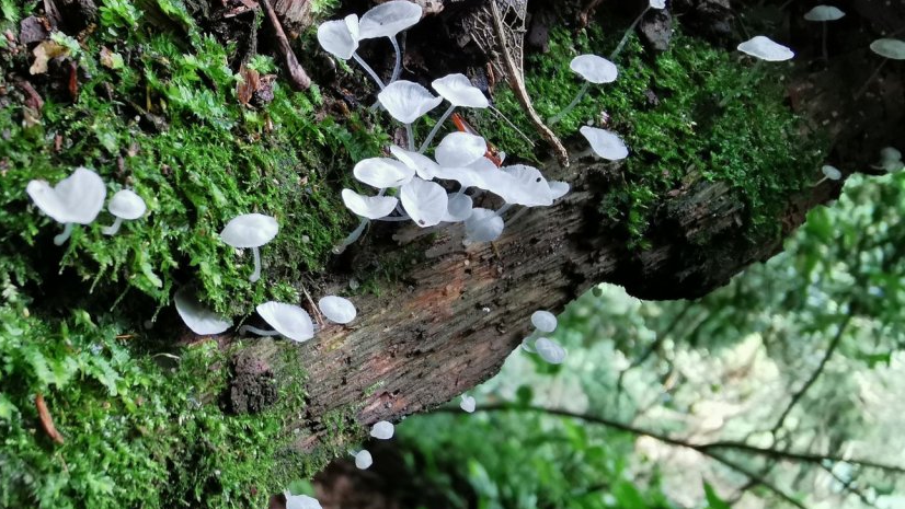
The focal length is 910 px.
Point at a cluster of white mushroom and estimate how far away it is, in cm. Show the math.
Pixel: (83, 201)
Endpoints: (29, 196), (147, 208)
Size in the image = √((147 - 29)² + (208 - 196)²) = 119 px
Physical size ≈ 1.7 cm
Depth = focal length × physical size / size in the image = 910 × 1.7 / 119 = 13.0 cm
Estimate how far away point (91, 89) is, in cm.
14.8
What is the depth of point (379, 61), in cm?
18.6
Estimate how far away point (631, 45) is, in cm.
21.9
